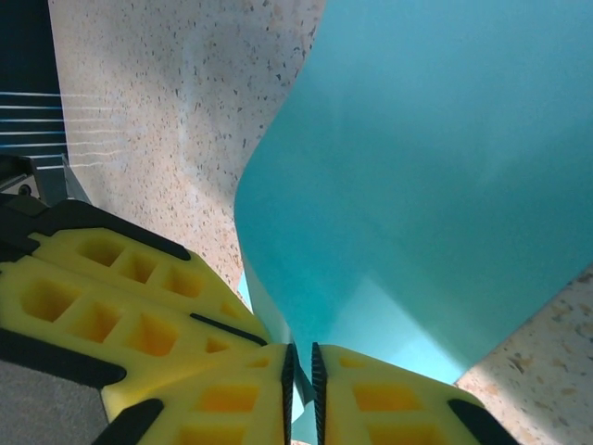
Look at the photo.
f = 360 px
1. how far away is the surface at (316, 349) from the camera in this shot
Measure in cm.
8.6 cm.
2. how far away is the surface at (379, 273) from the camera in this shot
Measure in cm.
11.3 cm.
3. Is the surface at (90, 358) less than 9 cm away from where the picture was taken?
Yes.
